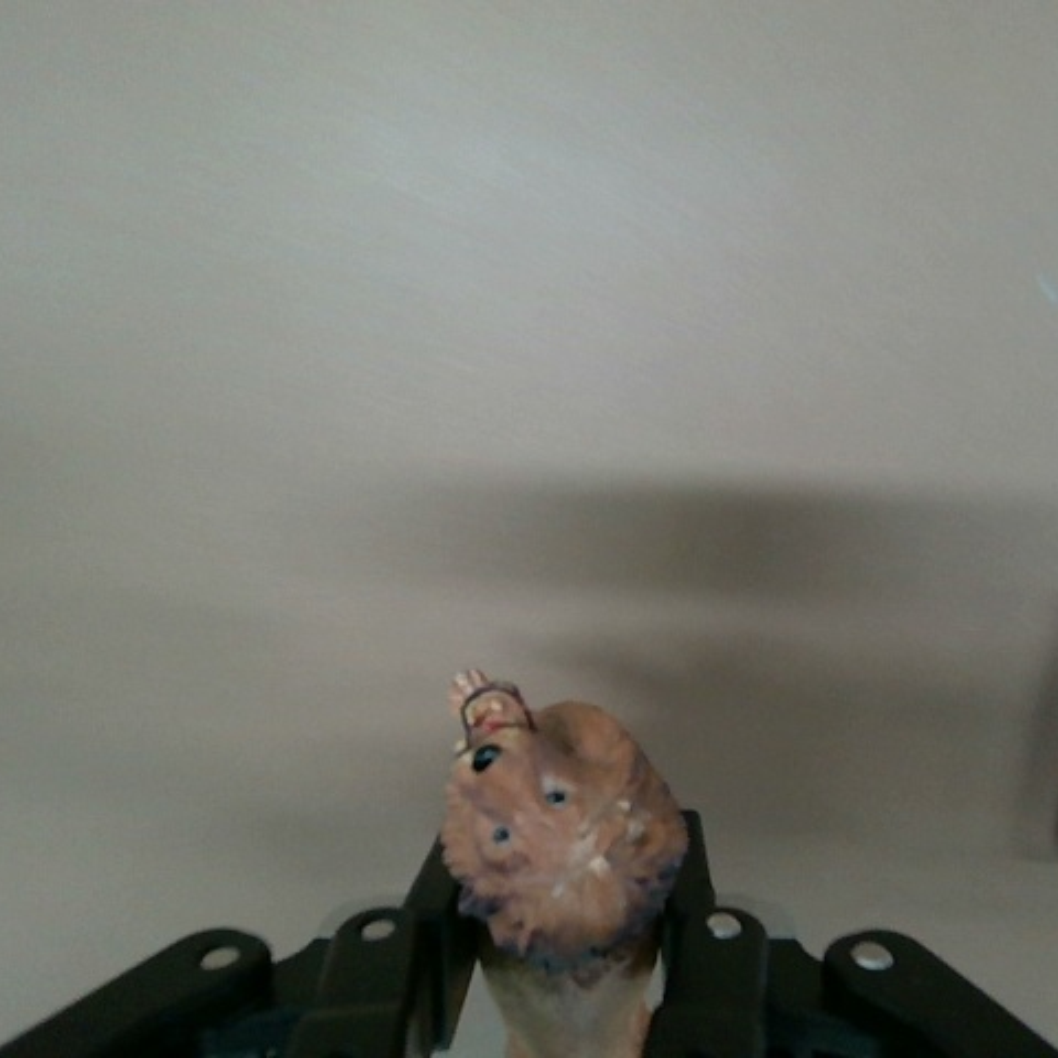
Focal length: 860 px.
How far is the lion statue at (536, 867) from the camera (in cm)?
12.3
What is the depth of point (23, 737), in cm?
27.7
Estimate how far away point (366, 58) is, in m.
0.228
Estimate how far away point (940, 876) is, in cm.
27.0
